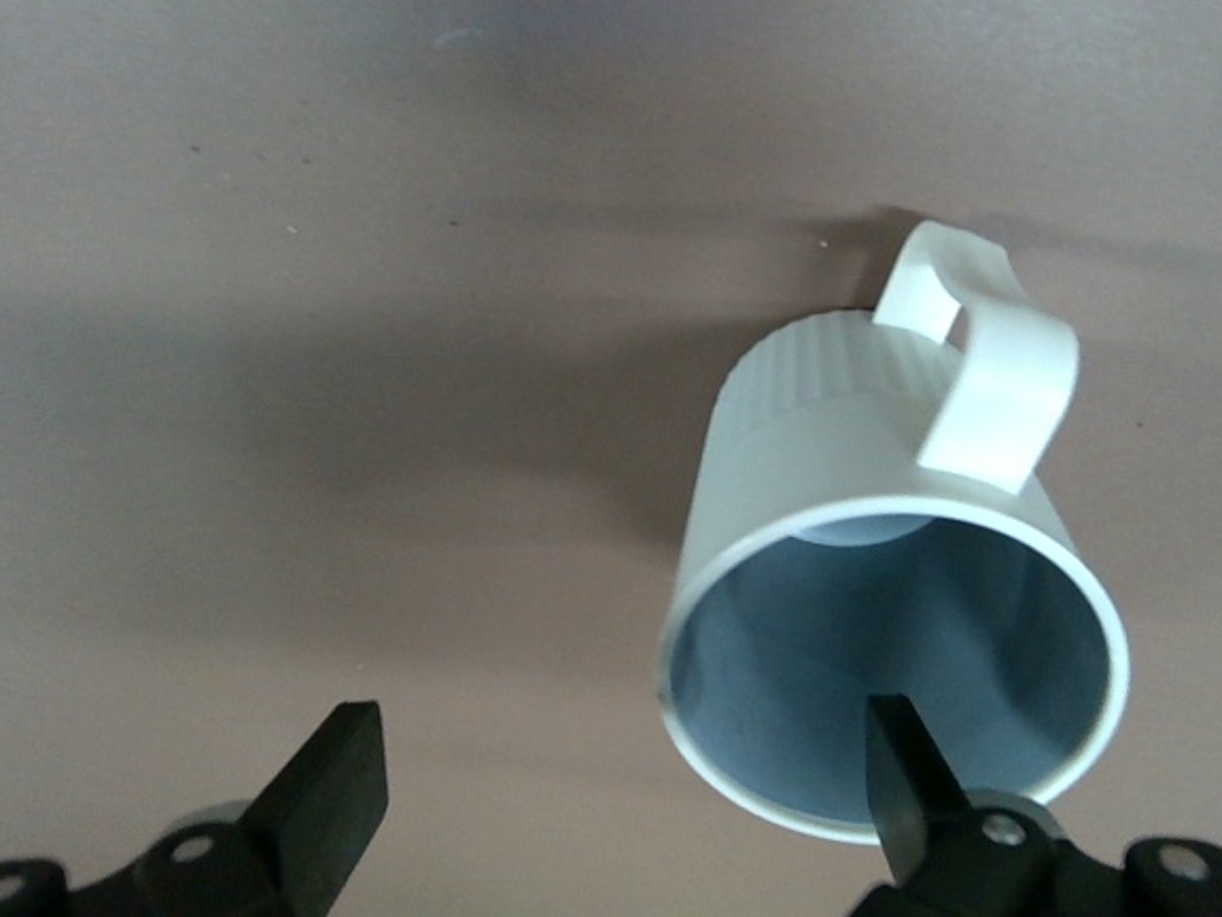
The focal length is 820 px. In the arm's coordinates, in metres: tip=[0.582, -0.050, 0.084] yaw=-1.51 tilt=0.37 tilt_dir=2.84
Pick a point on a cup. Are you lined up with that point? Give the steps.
Cup: at (847, 470)
Spot straight below the gripper: (681, 485)
Gap right in the picture ≈ 0.038 m
Gap up in the picture ≈ 0.055 m
Picture right, in the arm's axes = (cos(yaw), sin(yaw)) = (cos(-1.51), sin(-1.51)) = (0.061, -0.998)
Picture up, in the arm's axes = (-sin(yaw), cos(yaw)) = (0.998, 0.061)
Move = gap right × picture right + gap up × picture up = 0.038 × (0.061, -0.998) + 0.055 × (0.998, 0.061) = (0.057, -0.035) m
Goal = tip + move = (0.582, -0.050) + (0.057, -0.035) = (0.639, -0.085) m
Distance to move = √(0.057² + (-0.035)²) = 0.067 m
Lined up (within 0.02 m)? 0.067 ≥ 0.02, so no
